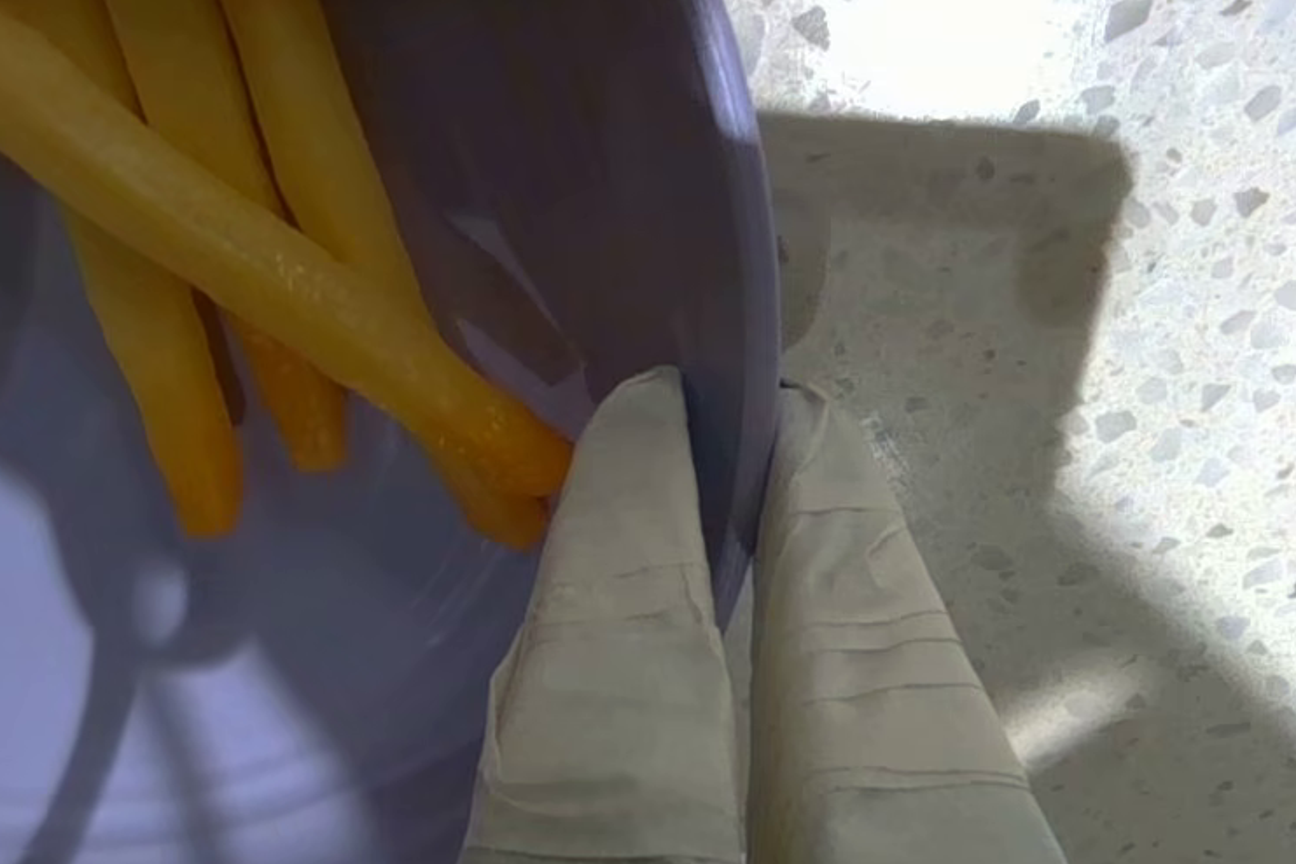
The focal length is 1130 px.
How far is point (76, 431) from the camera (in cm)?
15.3
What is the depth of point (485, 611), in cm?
15.9
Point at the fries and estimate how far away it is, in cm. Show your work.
Pixel: (188, 228)
Edge pixels: (105, 229), (168, 144)
Size in pixels = √((168 − 105)² + (229 − 144)²) = 106 px
Real size ≈ 1.2 cm
Depth = focal length × real size / size in pixels = 1130 × 1.2 / 106 = 12.8 cm
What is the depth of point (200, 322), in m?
0.140
